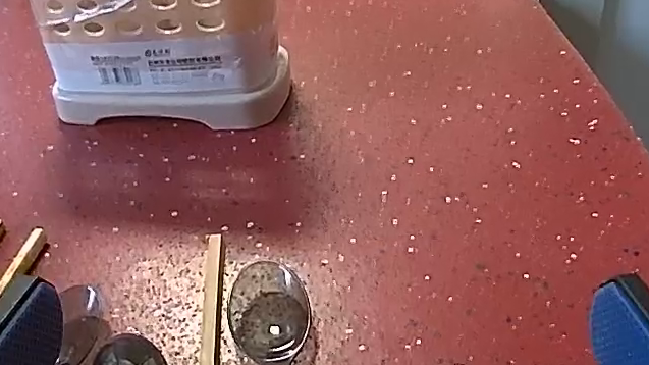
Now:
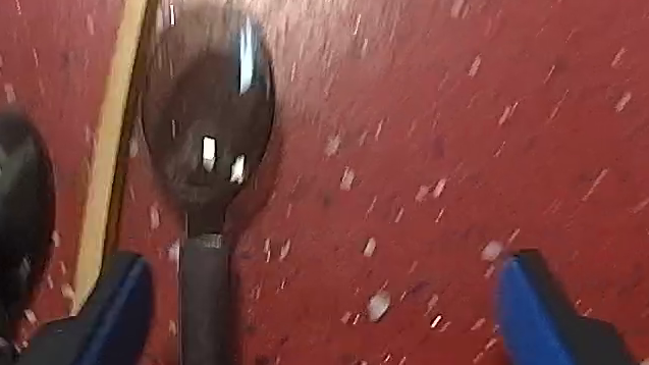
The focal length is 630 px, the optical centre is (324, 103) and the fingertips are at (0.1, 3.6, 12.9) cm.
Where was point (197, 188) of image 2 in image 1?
[271, 354]
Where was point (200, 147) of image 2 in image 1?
[269, 332]
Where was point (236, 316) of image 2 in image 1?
out of view
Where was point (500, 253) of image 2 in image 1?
out of view
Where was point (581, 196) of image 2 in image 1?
[508, 332]
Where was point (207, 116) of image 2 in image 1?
[271, 316]
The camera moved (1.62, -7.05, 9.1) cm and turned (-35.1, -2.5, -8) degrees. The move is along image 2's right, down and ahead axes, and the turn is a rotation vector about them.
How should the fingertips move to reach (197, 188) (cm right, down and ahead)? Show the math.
Same point in image 1: (271, 354)
Lens distortion: too large to triangulate
Estimated depth ≈ 14.1 cm
Right of the camera = (x − centre x) × depth ÷ focal length = (197 − 324) × 14.1 ÷ 630 = -2.8 cm
Down from the camera = (y − centre y) × depth ÷ focal length = (188 − 103) × 14.1 ÷ 630 = 1.9 cm
Offset = (right, down, depth) − fingertips = (-2.8, 1.9, 14.1) − (0.1, 3.6, 12.9) = (-2.9, -1.7, 1.2) cm
If I closed now, would that point be between the fingertips? no
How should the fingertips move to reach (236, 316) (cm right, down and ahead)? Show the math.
Same point in image 1: out of view, so can't triangulate
Estimated depth ≈ 13.5 cm
Right of the camera ≈ -2.0 cm
Down from the camera ≈ 4.8 cm
Offset = (right, down, depth) − fingertips = (-2.0, 4.8, 13.5) − (0.1, 3.6, 12.9) = (-2.1, 1.2, 0.6) cm
If I closed now, would that point be between the fingertips? maybe
